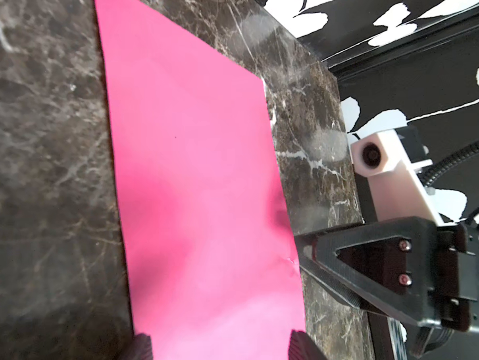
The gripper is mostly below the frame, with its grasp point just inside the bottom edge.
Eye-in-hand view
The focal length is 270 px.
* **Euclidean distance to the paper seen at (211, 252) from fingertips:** 4.7 centimetres
